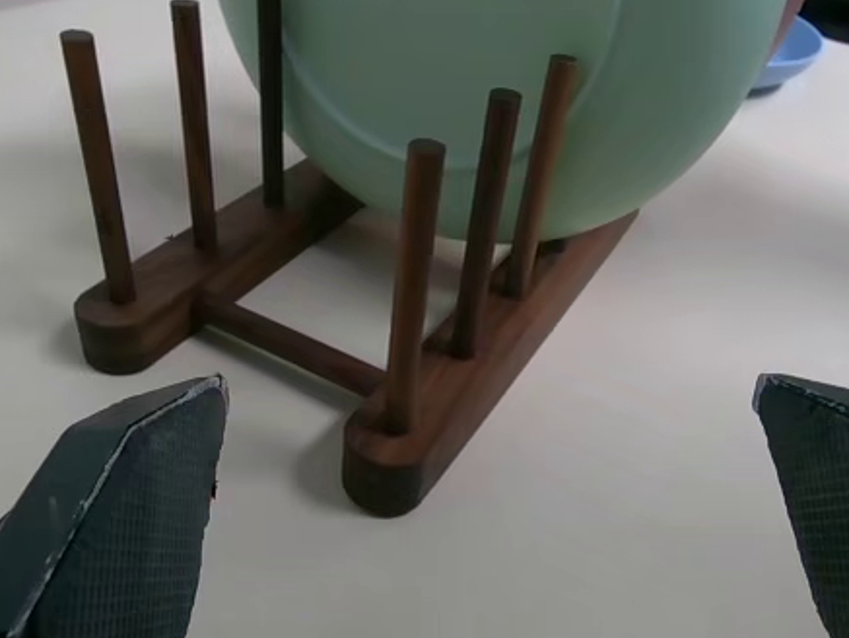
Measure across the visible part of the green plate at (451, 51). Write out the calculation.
True size ≈ 16.6 cm
Edges: (239, 51), (768, 51)
Apparent size = 768 - 239 = 529 px
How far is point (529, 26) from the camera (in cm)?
21.0
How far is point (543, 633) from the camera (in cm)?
17.4
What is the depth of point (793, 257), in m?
0.325
